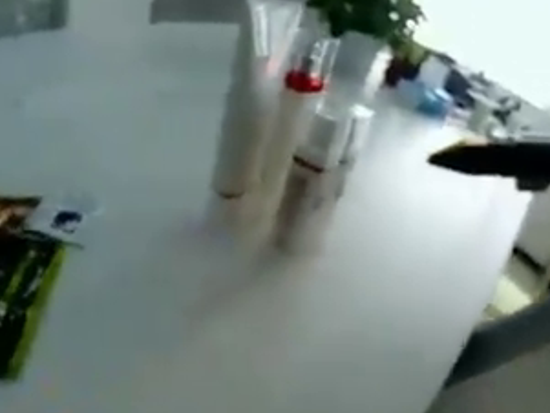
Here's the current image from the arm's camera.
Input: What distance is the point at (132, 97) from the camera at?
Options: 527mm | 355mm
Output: 527mm
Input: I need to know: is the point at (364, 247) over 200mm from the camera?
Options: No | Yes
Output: Yes
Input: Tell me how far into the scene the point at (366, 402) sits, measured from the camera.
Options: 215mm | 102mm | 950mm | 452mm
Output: 215mm
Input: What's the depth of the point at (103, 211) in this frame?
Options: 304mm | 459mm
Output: 304mm
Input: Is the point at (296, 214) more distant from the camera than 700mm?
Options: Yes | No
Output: No
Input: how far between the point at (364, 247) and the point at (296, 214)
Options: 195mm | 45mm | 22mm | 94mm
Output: 94mm
